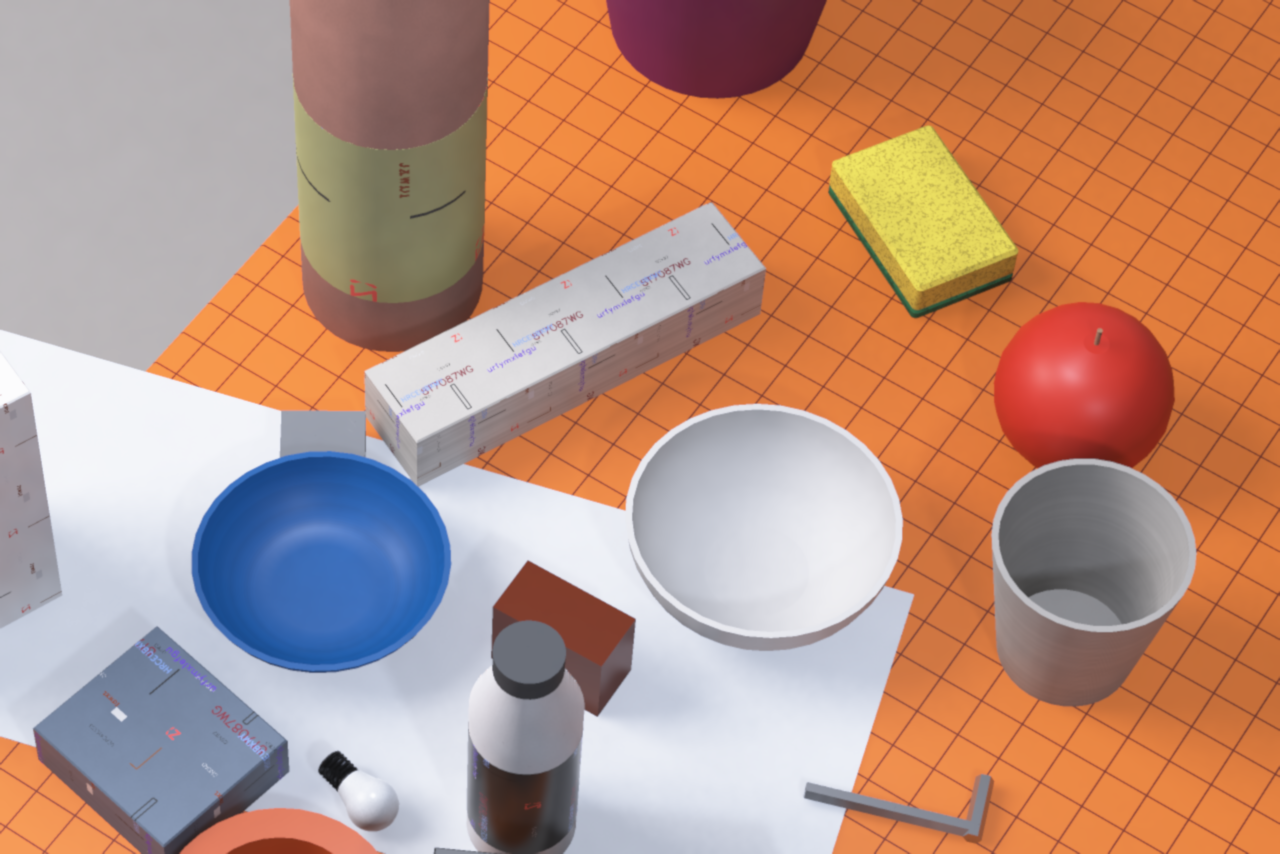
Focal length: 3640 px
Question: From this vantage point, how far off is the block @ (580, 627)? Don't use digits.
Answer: five feet

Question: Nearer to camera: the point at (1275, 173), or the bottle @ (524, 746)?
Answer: the bottle @ (524, 746)

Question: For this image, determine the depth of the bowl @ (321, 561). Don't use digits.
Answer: five feet

